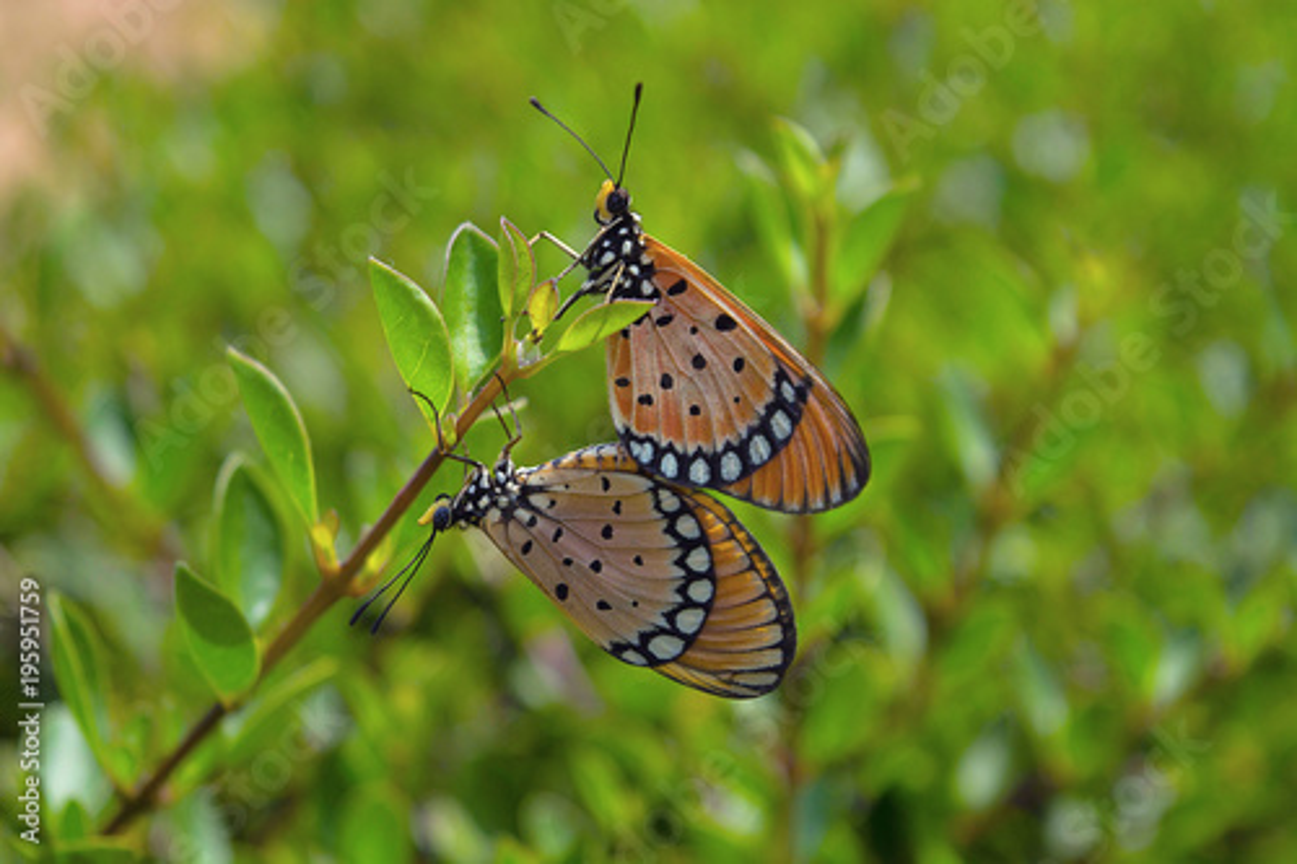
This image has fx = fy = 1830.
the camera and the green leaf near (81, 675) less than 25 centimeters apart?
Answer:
yes
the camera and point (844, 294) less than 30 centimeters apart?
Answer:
yes
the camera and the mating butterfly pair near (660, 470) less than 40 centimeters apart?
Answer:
yes
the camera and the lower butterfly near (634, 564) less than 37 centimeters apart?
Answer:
yes
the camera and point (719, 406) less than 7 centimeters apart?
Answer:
no
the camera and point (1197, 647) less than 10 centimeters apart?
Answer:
no
